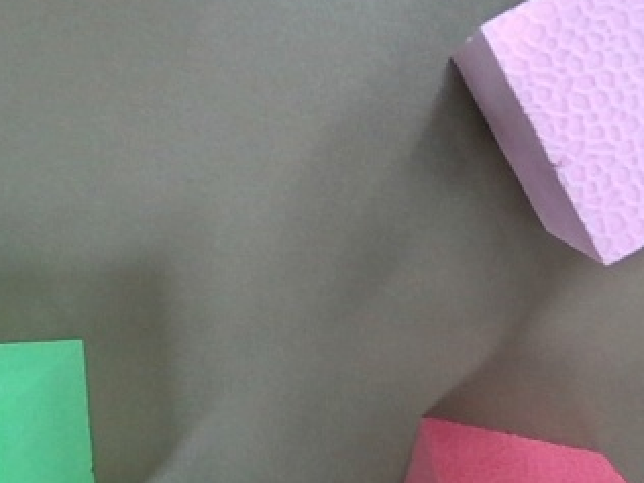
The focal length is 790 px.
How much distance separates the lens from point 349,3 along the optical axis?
0.734ft

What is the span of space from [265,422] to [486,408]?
67 millimetres

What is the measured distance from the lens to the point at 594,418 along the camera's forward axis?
239mm

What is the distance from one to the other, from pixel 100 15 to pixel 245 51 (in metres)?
0.04

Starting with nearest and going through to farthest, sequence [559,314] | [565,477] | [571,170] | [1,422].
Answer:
1. [571,170]
2. [1,422]
3. [565,477]
4. [559,314]

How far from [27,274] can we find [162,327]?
4.0 centimetres

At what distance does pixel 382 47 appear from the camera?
22.5 cm

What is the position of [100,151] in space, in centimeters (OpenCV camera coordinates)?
(-6.1, -2.5, 23.3)

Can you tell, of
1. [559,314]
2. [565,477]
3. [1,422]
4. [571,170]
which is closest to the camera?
[571,170]

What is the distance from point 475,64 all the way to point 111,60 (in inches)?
4.06

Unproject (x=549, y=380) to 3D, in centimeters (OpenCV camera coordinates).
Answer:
(7.0, 4.3, 23.7)

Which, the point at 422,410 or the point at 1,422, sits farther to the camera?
the point at 422,410

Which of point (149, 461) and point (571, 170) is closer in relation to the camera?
point (571, 170)

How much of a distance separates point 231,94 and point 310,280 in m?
0.06

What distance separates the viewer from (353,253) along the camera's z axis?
0.23m

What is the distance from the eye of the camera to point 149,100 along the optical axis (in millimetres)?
230

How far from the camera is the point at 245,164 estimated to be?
232 millimetres

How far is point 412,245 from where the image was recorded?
23.3cm

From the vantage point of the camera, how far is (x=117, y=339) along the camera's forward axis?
9.48 inches

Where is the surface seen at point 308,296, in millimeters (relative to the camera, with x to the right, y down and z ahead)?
(-3, 16, 237)

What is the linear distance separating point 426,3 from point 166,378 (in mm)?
133

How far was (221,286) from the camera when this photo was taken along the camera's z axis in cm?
23.7

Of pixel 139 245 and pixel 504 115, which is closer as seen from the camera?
pixel 504 115
